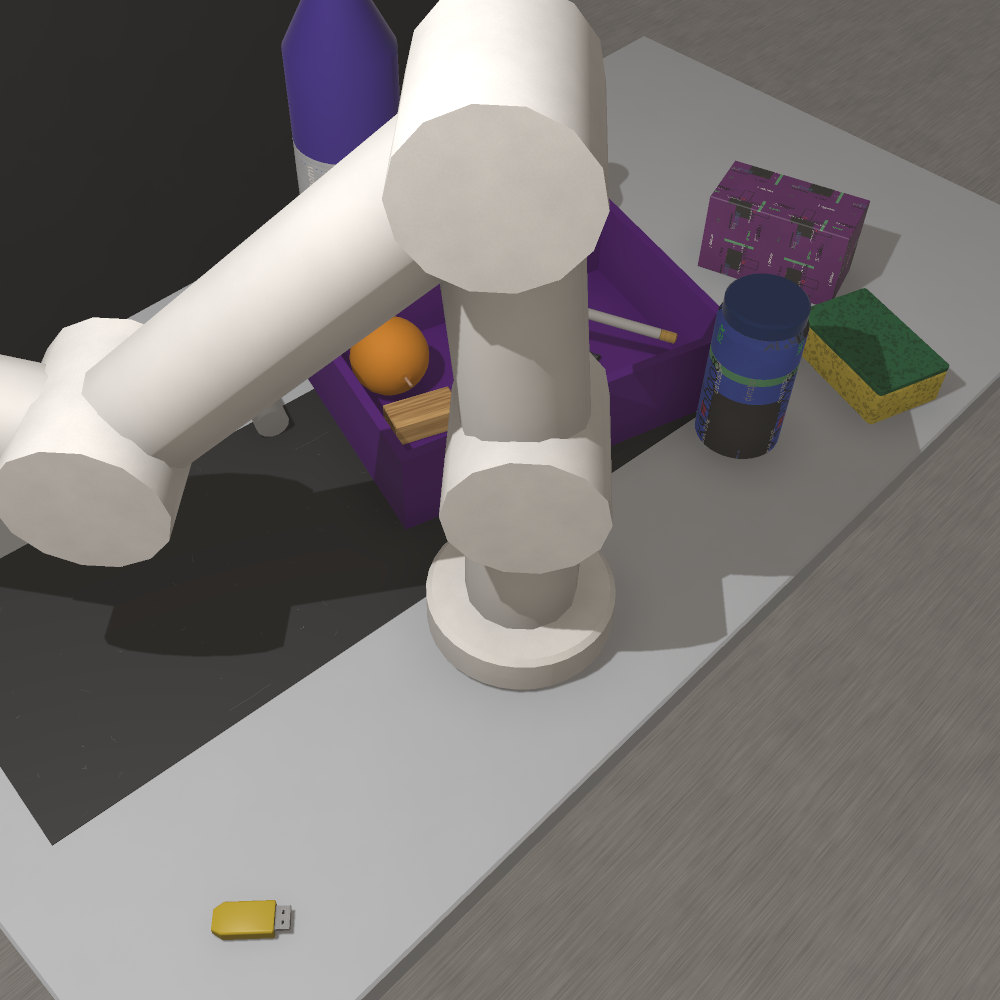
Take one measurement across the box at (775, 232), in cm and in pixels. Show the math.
Physical size ≈ 13.3 cm
Edges: (707, 212), (853, 255)
Size in the image = sqrt((853 - 707)^2 + (255 - 212)^2) = 152 px
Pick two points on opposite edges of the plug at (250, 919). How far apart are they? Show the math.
Physical size ≈ 4.5 cm
Edges: (212, 921), (290, 918)
Size in the image = sqrt((290 - 212)^2 + (921 - 918)^2) = 78 px
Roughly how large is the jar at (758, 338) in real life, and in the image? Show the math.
Physical size ≈ 14.6 cm
Edges: (729, 456), (774, 275)
Size in the image = sqrt((774 - 729)^2 + (456 - 275)^2) = 187 px
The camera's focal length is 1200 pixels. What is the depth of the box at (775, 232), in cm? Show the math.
Depth = focal length * physical size / size in the image = 1200 * 13.3 / 152 = 105.0 cm
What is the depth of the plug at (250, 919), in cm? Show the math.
Depth = focal length * physical size / size in the image = 1200 * 4.5 / 78 = 69.2 cm
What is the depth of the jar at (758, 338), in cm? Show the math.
Depth = focal length * physical size / size in the image = 1200 * 14.6 / 187 = 93.7 cm
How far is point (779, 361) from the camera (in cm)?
87.3
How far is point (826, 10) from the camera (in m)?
2.681
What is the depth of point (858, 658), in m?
1.554
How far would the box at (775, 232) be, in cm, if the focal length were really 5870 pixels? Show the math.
Depth = focal length * physical size / size in the image = 5870 * 13.3 / 152 = 513.6 cm
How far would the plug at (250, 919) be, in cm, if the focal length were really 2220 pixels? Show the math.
Depth = focal length * physical size / size in the image = 2220 * 4.5 / 78 = 128.1 cm
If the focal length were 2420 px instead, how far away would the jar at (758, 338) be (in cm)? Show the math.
Depth = focal length * physical size / size in the image = 2420 * 14.6 / 187 = 188.9 cm
